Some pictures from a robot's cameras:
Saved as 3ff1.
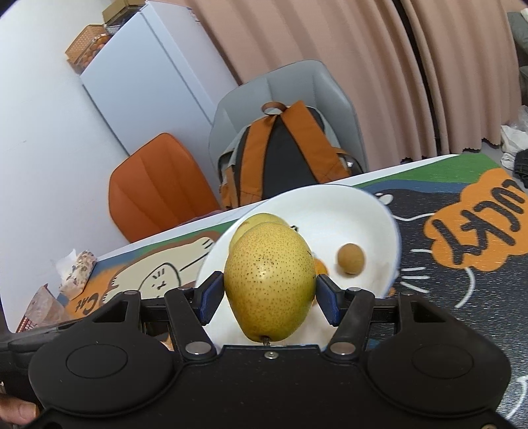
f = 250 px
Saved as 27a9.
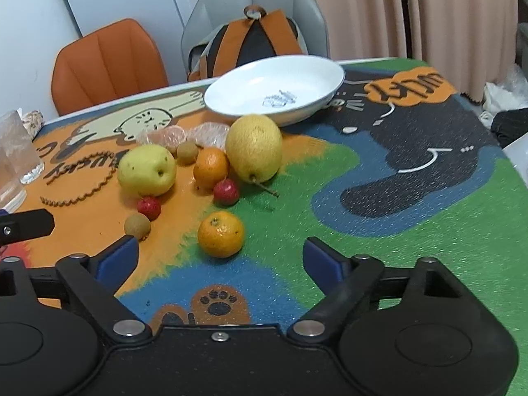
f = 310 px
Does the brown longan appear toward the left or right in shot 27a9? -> Left
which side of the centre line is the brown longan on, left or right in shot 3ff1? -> Right
